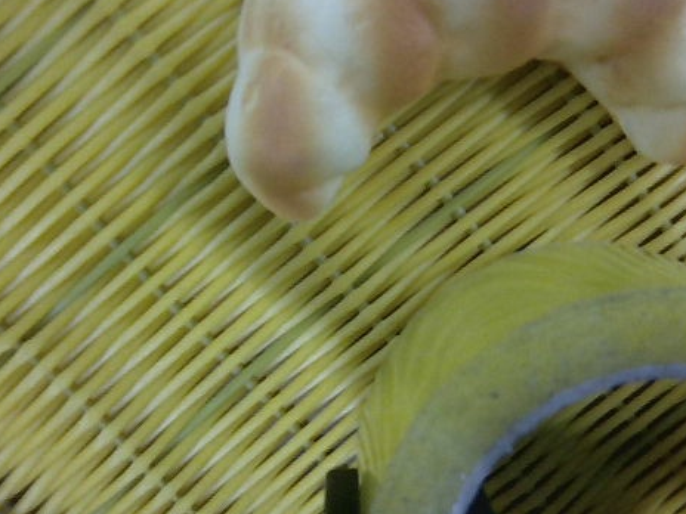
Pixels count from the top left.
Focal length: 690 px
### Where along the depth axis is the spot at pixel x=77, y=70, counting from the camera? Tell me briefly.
About 0.153m from the camera.

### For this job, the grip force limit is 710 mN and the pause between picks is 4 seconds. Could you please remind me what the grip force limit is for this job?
The grip force limit for this job is 710 mN.

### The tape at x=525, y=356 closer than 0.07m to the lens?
No

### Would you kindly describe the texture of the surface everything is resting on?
It has a woven texture, with many thin slats running diagonally side by side.

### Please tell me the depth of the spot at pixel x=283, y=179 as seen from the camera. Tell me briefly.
Roughly 0.139m.

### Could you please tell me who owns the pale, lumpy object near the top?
I'm sorry, but I can't tell who owns it from the photo.

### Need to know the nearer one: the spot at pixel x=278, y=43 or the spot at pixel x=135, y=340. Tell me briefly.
The spot at pixel x=278, y=43 sits closer.

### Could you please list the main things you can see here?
A yellow woven surface, a knobbly cream-and-brown object, and part of a yellow roll that looks like tape.

